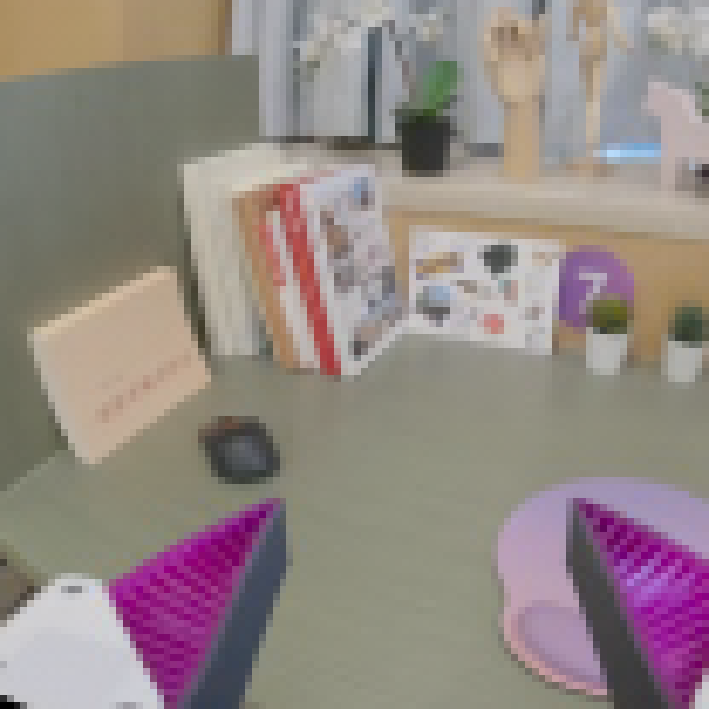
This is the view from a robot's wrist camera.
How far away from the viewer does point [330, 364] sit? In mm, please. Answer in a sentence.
Looking through the camera, point [330, 364] is about 756 mm away.
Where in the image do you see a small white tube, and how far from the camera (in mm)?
This photo doesn't show any small white tube.
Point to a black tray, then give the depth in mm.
I don't see any black tray in this image.
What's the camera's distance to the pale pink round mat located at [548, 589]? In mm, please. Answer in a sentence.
Looking through the camera, the pale pink round mat located at [548, 589] is about 425 mm away.
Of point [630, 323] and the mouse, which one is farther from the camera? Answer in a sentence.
From the camera's viewpoint, the farther of the mouse and point [630, 323] is point [630, 323].
